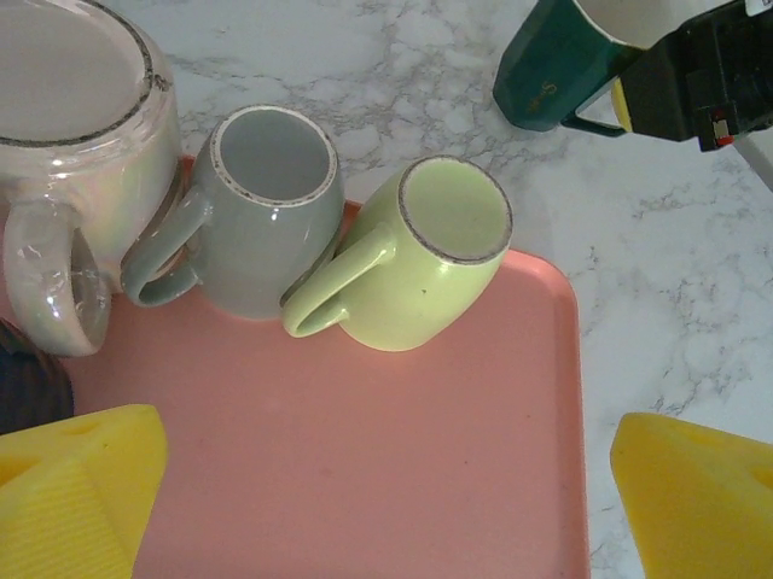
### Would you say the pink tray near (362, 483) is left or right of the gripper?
left

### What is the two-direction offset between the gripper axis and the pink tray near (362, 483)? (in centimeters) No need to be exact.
left by 1 centimeter, down by 15 centimeters

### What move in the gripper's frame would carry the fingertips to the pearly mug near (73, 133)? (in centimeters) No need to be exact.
left by 11 centimeters, up by 4 centimeters, forward by 9 centimeters

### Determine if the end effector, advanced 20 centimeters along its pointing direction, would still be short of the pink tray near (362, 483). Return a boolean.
false

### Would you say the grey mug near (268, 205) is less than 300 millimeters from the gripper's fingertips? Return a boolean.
true

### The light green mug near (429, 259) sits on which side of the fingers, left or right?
right

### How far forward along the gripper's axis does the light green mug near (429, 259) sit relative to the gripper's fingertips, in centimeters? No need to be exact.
11 centimeters

